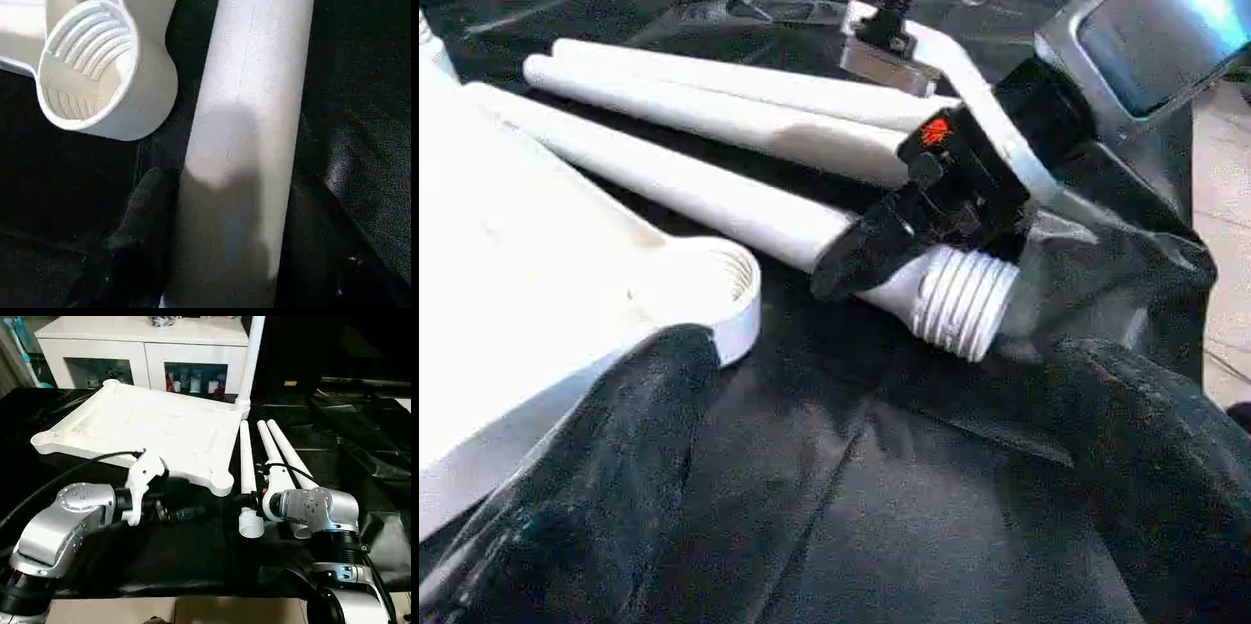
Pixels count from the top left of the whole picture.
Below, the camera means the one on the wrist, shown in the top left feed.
Estimate the distance that separates the spot at (224, 241) and the tube at pixel (244, 128).
3.8 cm
Could you estimate how far the tube at pixel (244, 128) is from the camera?
8.6 cm
How much distance separates the camera from the spot at (195, 217)?
8.4 cm
How far from the camera would you say the spot at (242, 164) is?
8.4 cm
How far off is the spot at (224, 241) from whoever took this picture?
7.9 cm
Could you estimate how far the spot at (215, 270) is from the camera?
7.8 cm
